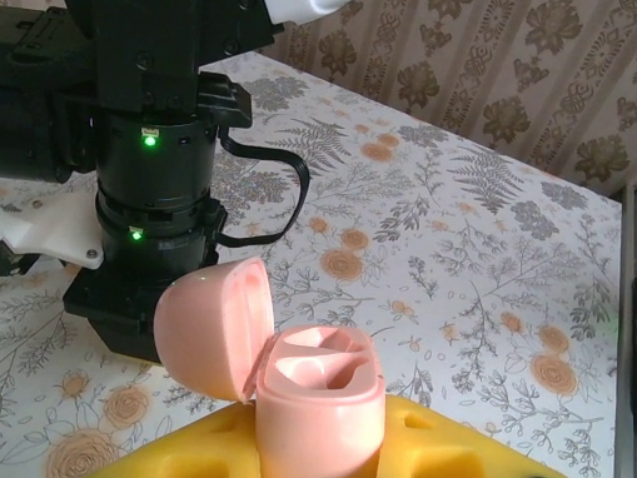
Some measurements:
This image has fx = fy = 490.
(1) Distance of the spot at pixel (399, 93) from the lens in m?
Solution: 0.775 meters.
(2) dist the spot at pixel (442, 237) to the spot at pixel (429, 56) in m?
Solution: 0.339 meters.
(3) am i right that the spot at pixel (169, 150) is further from camera than the spot at pixel (635, 285)
Solution: No.
(4) What's the camera depth reading for the spot at pixel (99, 382) in m?
Solution: 0.323 meters.
